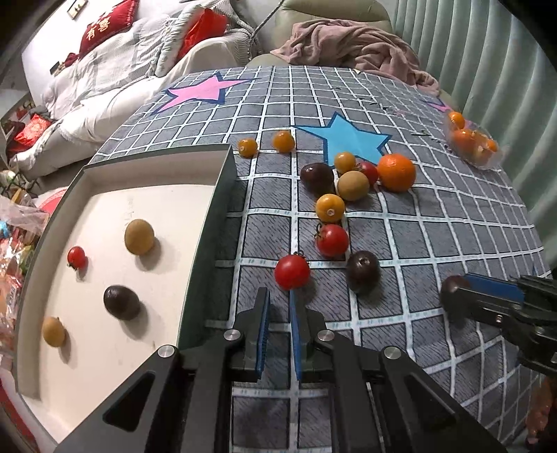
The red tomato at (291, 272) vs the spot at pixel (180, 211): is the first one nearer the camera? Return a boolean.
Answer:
True
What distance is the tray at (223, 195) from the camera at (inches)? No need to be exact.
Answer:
6 inches or so.
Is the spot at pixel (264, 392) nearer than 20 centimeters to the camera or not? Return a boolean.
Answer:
True
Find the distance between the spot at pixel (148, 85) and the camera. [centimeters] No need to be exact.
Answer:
Somewhere near 71 centimeters.
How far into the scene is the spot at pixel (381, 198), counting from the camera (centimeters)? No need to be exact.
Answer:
I'd estimate 18 centimeters.
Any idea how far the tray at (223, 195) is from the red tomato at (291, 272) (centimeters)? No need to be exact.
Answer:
8 centimeters or so.
